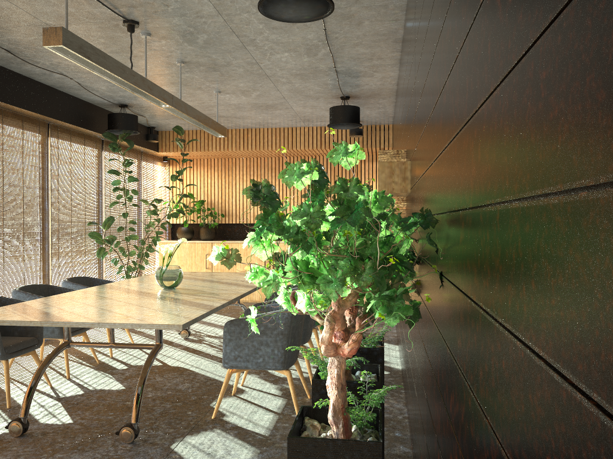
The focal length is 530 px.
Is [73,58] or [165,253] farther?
[165,253]

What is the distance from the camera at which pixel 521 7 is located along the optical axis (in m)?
0.82

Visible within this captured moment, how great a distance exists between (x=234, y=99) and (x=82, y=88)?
2.11 m

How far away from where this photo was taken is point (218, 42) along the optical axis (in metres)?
5.47

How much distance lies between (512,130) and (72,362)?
21.1 feet

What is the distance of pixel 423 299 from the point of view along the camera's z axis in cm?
274

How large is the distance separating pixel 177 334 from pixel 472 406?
23.0 feet

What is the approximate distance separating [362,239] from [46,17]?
4309 mm

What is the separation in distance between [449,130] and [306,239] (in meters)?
0.60

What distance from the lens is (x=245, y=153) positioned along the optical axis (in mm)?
10889

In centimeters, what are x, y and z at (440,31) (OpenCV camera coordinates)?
(49, -72, 193)

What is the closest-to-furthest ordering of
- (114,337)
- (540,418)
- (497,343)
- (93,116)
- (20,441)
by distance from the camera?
1. (540,418)
2. (497,343)
3. (20,441)
4. (114,337)
5. (93,116)

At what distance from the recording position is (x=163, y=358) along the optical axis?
21.1 feet

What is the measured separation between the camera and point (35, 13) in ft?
15.4

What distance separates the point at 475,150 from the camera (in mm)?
1222

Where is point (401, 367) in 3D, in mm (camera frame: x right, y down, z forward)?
(1042, 1521, 5828)

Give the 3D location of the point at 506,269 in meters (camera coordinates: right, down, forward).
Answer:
(0.35, 0.07, 0.92)

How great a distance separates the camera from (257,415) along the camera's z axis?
450 cm

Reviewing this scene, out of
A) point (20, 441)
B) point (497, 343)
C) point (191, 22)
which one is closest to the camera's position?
point (497, 343)

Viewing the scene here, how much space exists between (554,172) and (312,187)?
142 centimetres

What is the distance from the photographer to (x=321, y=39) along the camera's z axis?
5.39m

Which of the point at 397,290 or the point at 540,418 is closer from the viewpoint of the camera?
the point at 540,418

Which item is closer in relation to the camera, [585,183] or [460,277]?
[585,183]
